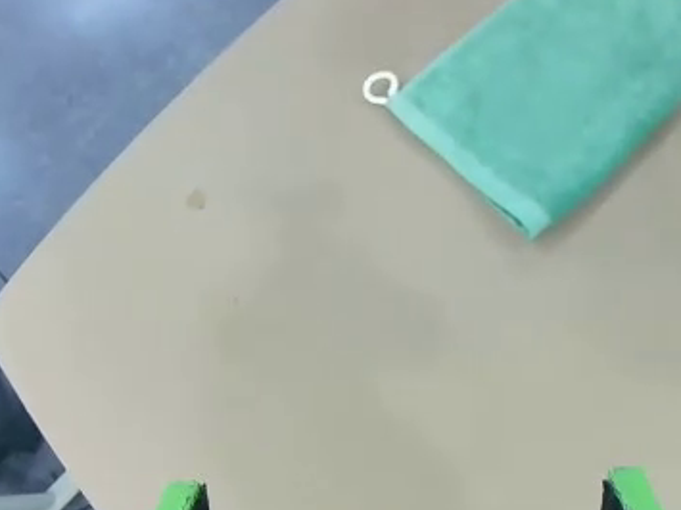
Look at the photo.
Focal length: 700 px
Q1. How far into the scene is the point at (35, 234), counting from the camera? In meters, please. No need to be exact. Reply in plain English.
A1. The depth at the point at (35, 234) is 1.8m.

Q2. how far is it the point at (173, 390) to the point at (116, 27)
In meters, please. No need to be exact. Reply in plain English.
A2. Measured point to point, the point at (173, 390) and the point at (116, 27) are 1.6m apart.

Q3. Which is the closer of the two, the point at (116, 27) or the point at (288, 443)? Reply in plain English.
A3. Measured from the camera, the closer of the point at (116, 27) and the point at (288, 443) is the point at (288, 443).

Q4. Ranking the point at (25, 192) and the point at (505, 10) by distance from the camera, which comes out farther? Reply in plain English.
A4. Of the point at (25, 192) and the point at (505, 10), the more distant from the viewpoint is the point at (25, 192).

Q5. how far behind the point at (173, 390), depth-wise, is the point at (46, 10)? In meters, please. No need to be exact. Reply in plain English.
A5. Along the optical axis, the point at (46, 10) is offset behind the point at (173, 390) by 1.4m.

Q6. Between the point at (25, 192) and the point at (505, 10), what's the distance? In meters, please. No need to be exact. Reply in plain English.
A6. The point at (25, 192) and the point at (505, 10) are 1.6m apart.

